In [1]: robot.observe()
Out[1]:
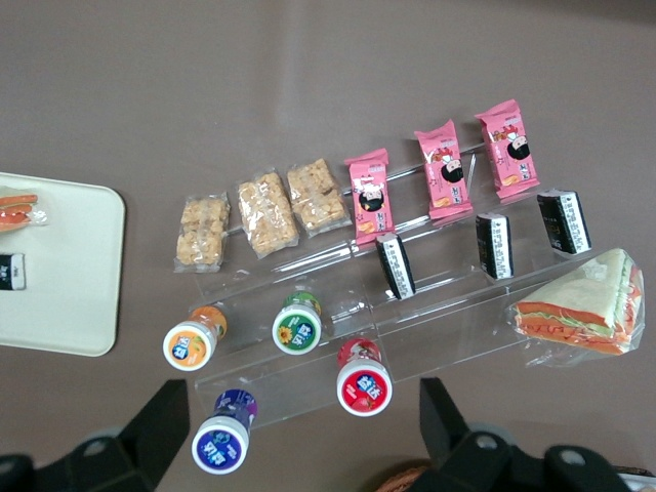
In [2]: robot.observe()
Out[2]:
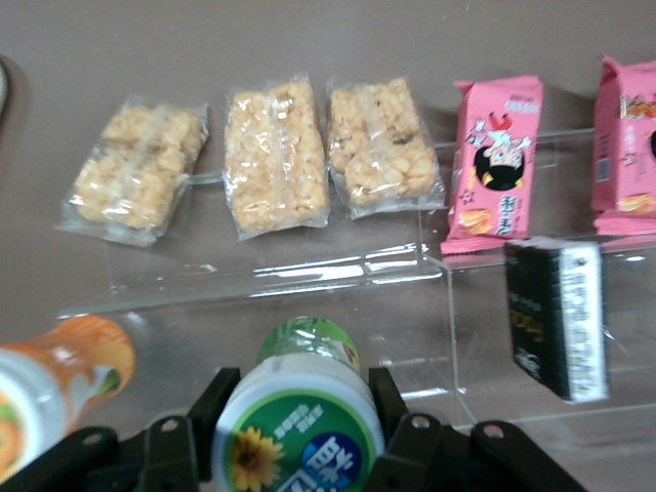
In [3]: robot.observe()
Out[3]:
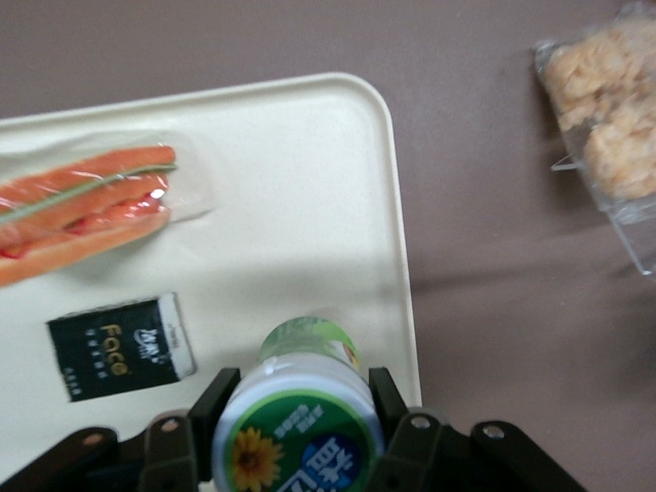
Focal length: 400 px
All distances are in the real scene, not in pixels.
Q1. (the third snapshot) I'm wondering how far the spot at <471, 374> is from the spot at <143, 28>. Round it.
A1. About 31 cm, straight-line.

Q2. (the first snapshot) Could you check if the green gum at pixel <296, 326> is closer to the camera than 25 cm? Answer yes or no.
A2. no

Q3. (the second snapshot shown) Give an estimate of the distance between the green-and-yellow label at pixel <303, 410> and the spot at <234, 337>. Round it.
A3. Just about 21 cm.

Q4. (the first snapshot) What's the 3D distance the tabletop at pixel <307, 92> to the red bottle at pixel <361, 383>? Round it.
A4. Around 41 cm.

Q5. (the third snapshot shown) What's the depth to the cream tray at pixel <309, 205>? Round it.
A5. 25 cm or so.

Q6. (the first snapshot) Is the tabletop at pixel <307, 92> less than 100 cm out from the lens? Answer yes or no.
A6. yes

